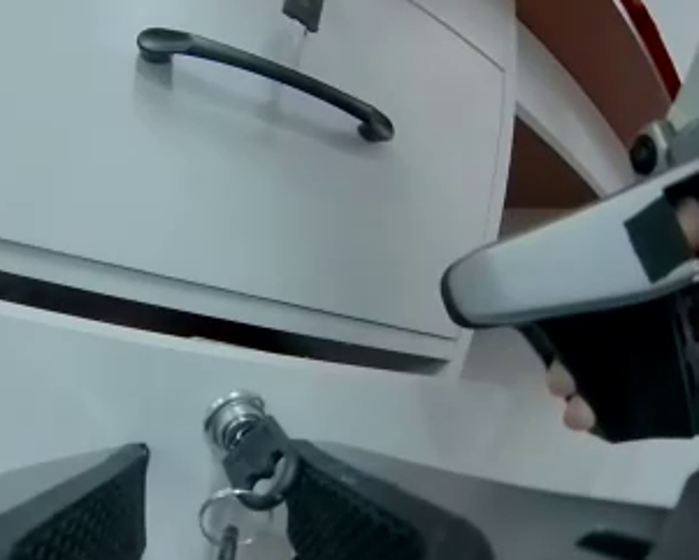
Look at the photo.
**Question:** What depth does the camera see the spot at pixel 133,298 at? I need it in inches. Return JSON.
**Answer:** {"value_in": 4.4}

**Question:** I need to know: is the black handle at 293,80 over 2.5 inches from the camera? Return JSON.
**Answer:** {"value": true}

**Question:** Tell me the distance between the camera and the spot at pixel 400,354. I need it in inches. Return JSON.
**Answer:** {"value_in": 7.9}

